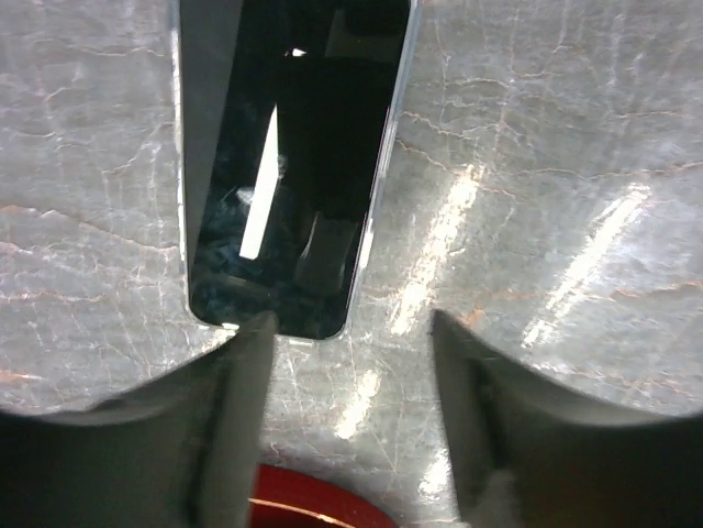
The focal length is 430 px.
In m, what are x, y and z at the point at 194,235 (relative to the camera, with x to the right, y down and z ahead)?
(-0.065, -0.012, 0.171)

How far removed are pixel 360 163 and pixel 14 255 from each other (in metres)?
0.16

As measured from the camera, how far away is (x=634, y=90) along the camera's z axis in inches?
5.94

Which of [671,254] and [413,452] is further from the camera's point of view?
[413,452]

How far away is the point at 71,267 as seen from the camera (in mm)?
188

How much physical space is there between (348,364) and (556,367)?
0.11 meters

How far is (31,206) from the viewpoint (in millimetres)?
173

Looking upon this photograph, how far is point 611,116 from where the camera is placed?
0.509 feet

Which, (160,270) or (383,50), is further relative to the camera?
(160,270)

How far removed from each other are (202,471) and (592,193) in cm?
16.7

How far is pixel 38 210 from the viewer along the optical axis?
0.17 meters

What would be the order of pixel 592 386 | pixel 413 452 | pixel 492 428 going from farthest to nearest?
1. pixel 413 452
2. pixel 592 386
3. pixel 492 428

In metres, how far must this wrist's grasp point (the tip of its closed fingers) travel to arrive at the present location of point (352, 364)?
0.07

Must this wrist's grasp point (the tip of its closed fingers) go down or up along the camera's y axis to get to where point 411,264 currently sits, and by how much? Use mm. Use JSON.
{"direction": "up", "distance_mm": 19}

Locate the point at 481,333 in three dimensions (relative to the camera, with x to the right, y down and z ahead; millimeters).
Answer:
(60, 33, 208)

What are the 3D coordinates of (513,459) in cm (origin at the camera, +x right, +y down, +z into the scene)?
(2.5, 3.2, 7.0)

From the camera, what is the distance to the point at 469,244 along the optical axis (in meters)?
0.18

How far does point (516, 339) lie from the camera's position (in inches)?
8.26

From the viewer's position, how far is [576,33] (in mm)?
141

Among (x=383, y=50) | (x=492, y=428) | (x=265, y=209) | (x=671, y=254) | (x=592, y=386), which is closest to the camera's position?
(x=492, y=428)

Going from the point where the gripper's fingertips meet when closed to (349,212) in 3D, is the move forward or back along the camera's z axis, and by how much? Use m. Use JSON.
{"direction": "forward", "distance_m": 0.019}

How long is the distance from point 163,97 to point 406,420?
0.20m

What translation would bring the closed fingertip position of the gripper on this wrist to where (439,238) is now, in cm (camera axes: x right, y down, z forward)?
(3.6, -3.0, 3.2)

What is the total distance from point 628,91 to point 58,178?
21.6 cm

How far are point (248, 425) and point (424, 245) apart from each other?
0.10 metres

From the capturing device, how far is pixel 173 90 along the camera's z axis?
0.494 feet

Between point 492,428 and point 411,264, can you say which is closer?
point 492,428
